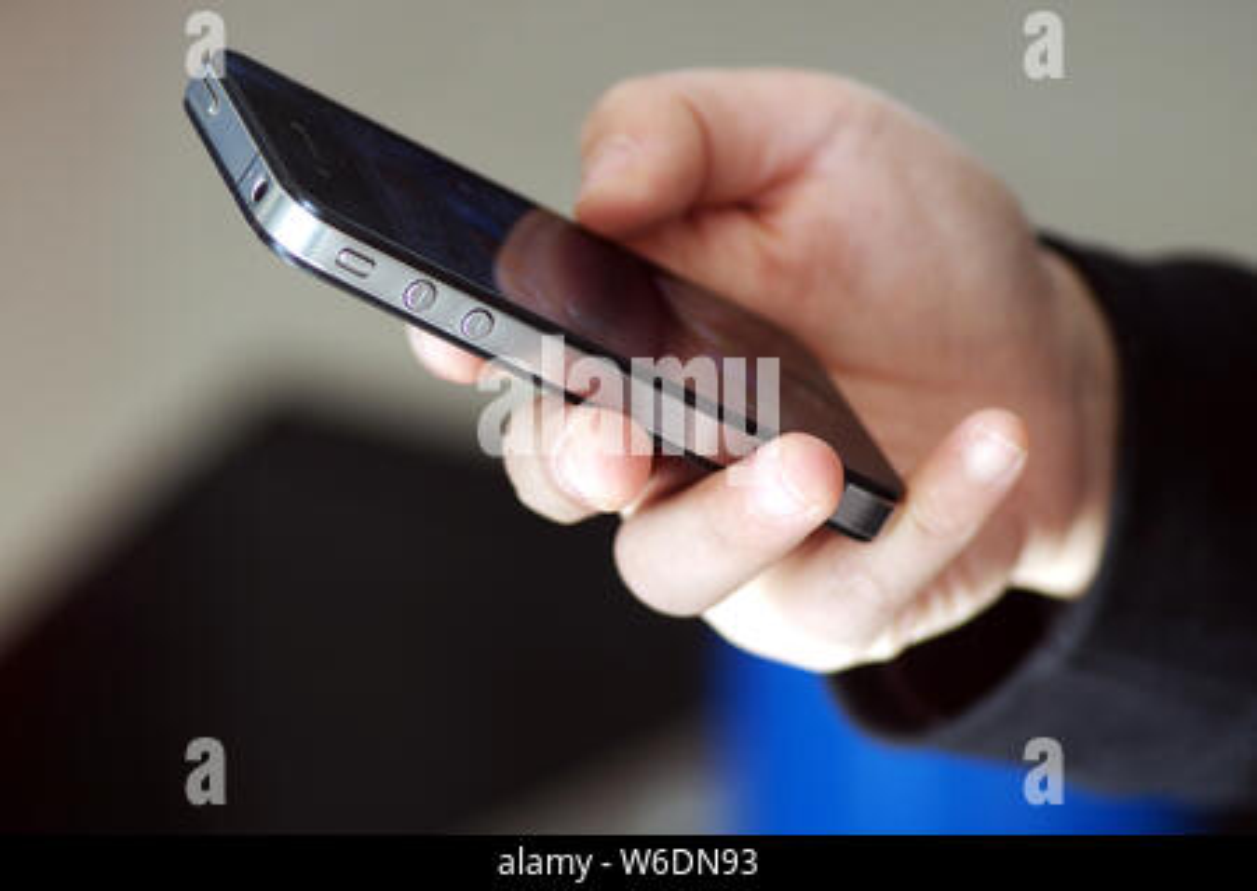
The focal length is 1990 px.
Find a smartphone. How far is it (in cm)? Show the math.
Location: (520, 280)
Opposite edges: (185, 101), (900, 487)
Span in pixels = √((900 − 185)² + (487 − 101)²) = 813 px
Physical span ≈ 10.5 cm
Depth = focal length × physical span / span in pixels = 1990 × 10.5 / 813 = 25.7 cm
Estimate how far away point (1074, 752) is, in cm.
34.7
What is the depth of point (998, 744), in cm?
34.2
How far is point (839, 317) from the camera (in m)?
0.341
